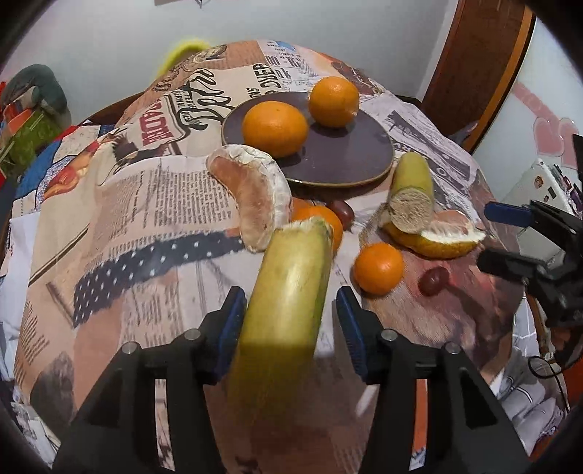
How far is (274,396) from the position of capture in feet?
0.256

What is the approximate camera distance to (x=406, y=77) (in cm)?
155.7

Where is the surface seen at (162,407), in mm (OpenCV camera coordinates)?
(-77, 102, 86)

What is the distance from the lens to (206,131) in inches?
8.94

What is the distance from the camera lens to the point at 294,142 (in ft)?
0.632

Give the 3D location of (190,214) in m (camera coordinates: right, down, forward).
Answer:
(-0.080, -0.016, 0.163)

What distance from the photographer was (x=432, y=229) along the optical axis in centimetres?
15.7

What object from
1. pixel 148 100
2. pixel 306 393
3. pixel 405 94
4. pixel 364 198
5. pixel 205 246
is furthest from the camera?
pixel 405 94

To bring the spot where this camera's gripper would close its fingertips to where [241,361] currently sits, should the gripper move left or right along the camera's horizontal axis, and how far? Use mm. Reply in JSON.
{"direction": "left", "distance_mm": 23}

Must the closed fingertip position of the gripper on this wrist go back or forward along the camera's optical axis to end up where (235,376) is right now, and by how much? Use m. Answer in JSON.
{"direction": "back", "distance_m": 0.046}

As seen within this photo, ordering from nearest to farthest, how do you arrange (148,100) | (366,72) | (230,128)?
(230,128) → (148,100) → (366,72)

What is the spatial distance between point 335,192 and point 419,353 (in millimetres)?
156

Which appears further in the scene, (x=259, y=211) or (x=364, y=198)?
(x=364, y=198)

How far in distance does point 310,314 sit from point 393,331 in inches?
1.46

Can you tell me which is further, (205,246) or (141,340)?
(205,246)

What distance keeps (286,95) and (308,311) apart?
0.291 m

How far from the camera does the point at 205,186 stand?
182 mm

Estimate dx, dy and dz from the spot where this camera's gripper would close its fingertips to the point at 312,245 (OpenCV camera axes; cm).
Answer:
(1.0, -3.0, -2.3)

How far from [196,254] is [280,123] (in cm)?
12.8

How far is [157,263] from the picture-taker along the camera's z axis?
0.429 feet

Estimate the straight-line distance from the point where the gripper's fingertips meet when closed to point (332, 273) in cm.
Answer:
3.3

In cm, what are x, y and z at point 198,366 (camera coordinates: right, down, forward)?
(-3.1, 4.4, 6.1)

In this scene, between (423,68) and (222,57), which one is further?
(423,68)

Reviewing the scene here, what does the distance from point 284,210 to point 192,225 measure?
0.070m

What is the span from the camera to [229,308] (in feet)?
0.311

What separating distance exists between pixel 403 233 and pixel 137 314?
0.646 ft

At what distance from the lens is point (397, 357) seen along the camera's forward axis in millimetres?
63
